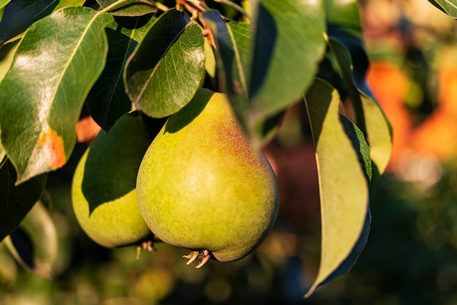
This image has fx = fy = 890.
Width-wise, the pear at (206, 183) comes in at 0.069 m.
